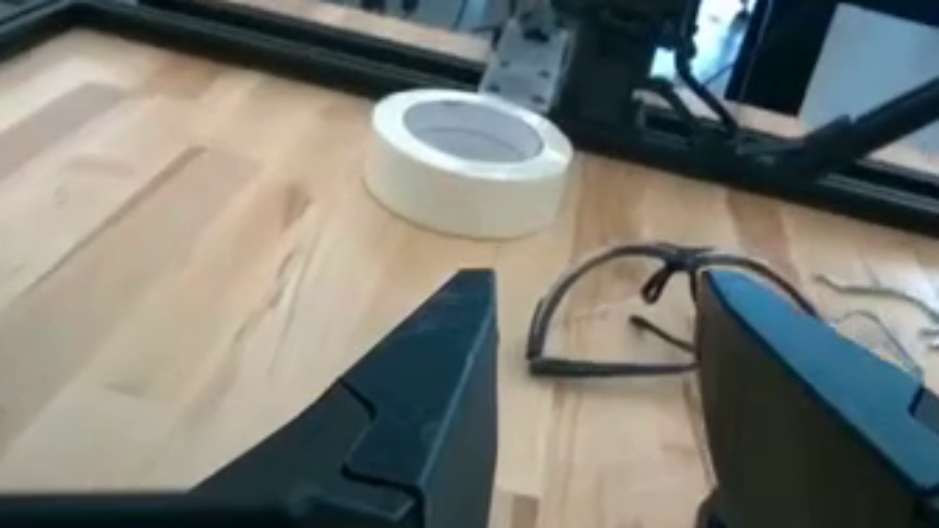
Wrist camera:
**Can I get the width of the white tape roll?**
106 mm wide.

